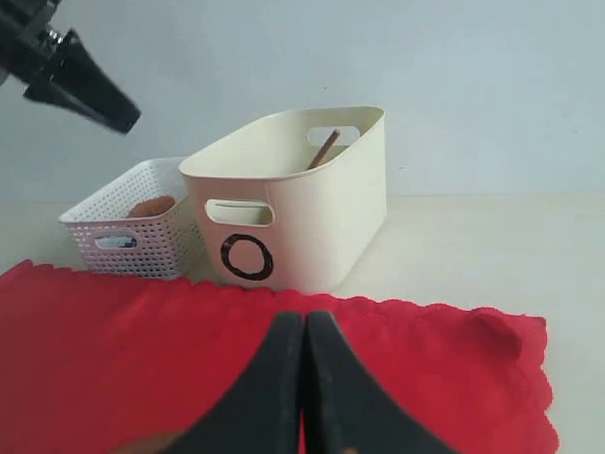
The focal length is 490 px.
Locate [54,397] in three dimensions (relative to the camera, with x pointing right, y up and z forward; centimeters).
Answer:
(-20.1, -13.8, 40.7)

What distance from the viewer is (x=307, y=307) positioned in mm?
458

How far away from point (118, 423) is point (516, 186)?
534 millimetres

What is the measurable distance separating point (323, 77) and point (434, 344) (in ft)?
1.266

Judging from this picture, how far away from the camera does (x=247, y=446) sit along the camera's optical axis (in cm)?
6.6

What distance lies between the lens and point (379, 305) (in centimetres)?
44.5

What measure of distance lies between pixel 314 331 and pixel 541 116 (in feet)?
1.930

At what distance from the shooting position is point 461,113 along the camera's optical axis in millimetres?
615

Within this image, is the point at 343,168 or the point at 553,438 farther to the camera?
the point at 343,168

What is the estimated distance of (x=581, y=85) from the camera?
22.33 inches

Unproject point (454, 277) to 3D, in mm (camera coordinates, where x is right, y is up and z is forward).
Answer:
(154, -51, 504)

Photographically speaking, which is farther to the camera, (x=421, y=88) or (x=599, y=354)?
(x=421, y=88)

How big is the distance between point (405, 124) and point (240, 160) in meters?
0.220

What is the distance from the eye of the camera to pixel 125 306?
50.2 cm

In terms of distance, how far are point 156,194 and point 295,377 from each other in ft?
2.141

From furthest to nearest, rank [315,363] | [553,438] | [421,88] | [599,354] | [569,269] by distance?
1. [421,88]
2. [569,269]
3. [599,354]
4. [553,438]
5. [315,363]

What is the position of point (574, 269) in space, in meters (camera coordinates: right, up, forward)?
(0.266, -0.041, 0.489)

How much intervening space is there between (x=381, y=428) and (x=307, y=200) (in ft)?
1.185

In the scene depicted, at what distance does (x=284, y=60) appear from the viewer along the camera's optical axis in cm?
63.5

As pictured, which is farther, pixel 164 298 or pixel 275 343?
pixel 164 298

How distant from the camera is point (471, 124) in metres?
0.619

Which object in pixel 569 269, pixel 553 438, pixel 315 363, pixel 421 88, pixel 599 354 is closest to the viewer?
pixel 315 363

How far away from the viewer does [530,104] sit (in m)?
0.591
